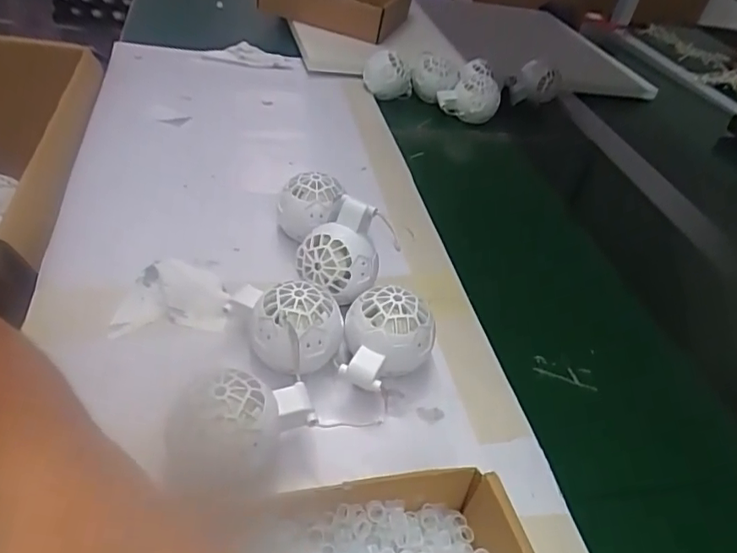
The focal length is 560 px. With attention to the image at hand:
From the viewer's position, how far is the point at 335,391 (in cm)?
38.5

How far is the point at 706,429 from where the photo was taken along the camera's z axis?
3.214 ft

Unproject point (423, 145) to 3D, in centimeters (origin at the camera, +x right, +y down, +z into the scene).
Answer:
(7.4, -17.6, 75.0)

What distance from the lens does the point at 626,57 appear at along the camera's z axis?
1125 mm

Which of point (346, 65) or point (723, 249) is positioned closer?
point (346, 65)

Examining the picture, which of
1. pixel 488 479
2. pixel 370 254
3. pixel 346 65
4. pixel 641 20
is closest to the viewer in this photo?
pixel 488 479

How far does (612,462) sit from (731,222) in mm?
480

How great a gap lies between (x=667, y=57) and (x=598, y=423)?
0.730 metres

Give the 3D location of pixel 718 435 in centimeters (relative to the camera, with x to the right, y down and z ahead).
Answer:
(60.7, 27.6, 96.9)

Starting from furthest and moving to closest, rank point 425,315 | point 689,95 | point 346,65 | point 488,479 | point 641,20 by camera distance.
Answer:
point 641,20, point 689,95, point 346,65, point 425,315, point 488,479

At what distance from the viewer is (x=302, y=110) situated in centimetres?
69.4

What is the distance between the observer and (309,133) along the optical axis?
0.701 m

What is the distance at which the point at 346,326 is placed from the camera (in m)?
0.391

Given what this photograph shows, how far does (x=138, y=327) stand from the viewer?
40.1 cm

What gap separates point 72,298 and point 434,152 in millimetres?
473

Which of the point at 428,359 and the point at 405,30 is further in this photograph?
the point at 405,30

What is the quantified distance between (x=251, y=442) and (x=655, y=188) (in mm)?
860

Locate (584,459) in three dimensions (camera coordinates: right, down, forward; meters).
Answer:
(0.413, 0.350, 1.069)

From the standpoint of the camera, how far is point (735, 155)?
861 mm

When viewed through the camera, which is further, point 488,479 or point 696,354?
point 696,354

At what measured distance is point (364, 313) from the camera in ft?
1.237

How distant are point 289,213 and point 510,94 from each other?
476 mm

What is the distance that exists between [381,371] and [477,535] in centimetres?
12.2
